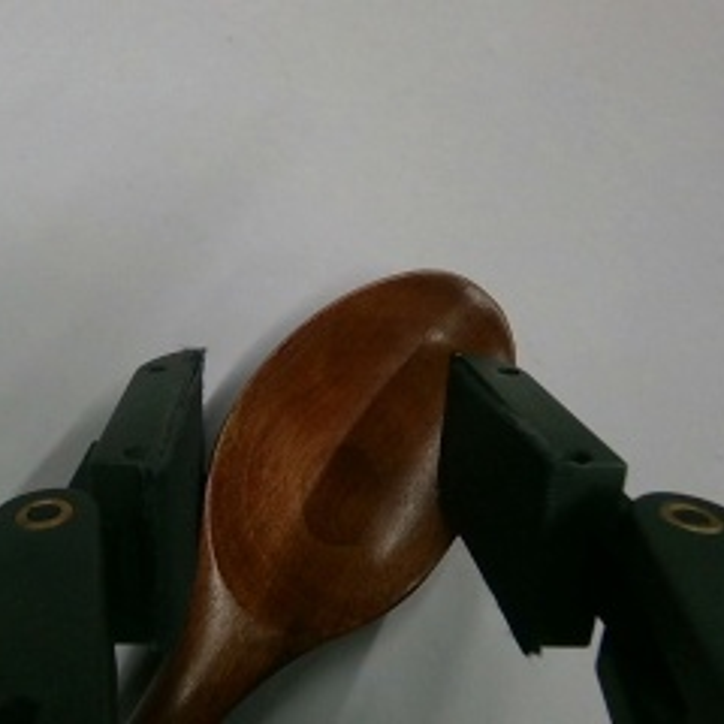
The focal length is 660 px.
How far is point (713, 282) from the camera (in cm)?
15.2
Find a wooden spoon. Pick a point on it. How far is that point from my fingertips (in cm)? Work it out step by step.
Where the fingertips would meet: at (324, 406), depth ≈ 11.4 cm
Wooden spoon: at (324, 526), depth ≈ 9.1 cm
Ahead = object depth - fingertip depth = 9.1 - 11.4 = -2.3 cm
Right of the fingertips ≈ -0.2 cm
Down from the fingertips ≈ 1.5 cm
Total distance = √(ahead² + right² + down²) = √((-2.3)² + (-0.2)² + 1.5²) = 2.8 cm
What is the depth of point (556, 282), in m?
0.144
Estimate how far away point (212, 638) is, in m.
0.082
